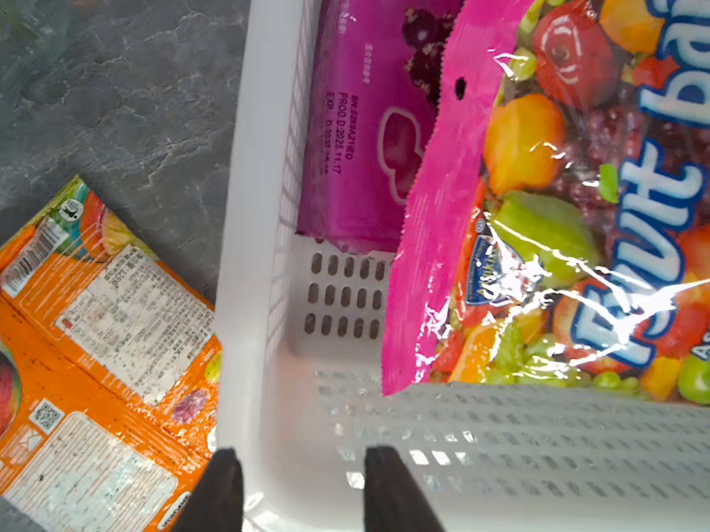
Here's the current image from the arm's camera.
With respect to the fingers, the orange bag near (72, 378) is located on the left.
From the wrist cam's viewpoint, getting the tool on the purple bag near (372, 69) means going up.
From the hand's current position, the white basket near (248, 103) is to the left.
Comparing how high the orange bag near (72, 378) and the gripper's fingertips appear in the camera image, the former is higher.
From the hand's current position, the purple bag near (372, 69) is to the right.
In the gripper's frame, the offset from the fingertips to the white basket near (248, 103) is 16 mm to the left, 54 mm up and 85 mm forward.
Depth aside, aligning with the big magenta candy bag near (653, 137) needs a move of 128 mm to the right and 40 mm up.
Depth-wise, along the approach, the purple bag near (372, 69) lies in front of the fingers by 134 mm.
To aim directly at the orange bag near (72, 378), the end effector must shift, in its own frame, down.
